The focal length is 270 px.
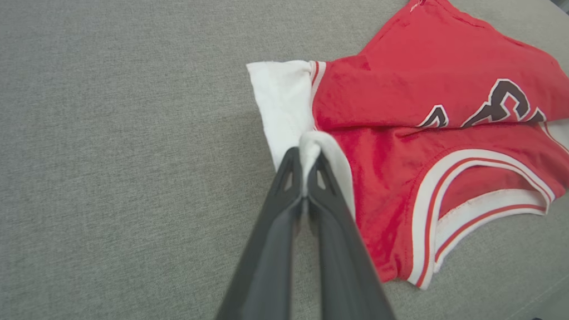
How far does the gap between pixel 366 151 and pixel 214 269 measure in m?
0.13

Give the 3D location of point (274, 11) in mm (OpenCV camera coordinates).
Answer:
(-11, -156, 273)

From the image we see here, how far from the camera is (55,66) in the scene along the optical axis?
0.20 metres

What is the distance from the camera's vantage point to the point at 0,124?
0.578 ft

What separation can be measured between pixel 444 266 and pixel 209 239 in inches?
6.36

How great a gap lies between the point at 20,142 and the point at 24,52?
8.8 centimetres

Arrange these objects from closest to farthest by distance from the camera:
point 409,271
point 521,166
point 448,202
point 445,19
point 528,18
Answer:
point 409,271, point 448,202, point 521,166, point 445,19, point 528,18

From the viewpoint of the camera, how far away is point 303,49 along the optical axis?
252 mm

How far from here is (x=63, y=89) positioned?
194 mm

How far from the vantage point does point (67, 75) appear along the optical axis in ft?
0.66

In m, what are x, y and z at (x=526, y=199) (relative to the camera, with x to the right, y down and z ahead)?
(0.205, 0.034, 0.220)

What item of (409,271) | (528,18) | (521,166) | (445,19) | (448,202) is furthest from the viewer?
(528,18)

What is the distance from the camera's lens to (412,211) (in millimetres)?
189

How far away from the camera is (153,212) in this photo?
0.559 feet

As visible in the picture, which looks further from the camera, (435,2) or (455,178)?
(435,2)

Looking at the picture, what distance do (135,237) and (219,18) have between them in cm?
20.6

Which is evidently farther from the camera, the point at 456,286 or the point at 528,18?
the point at 528,18

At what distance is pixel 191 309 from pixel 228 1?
0.897 feet

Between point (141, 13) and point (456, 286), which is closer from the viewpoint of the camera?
point (456, 286)

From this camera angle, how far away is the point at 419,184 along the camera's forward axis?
20.0cm

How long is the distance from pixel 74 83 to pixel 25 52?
0.188 feet

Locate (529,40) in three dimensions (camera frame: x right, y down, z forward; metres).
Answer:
(0.345, -0.167, 0.345)

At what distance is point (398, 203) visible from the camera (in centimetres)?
19.3
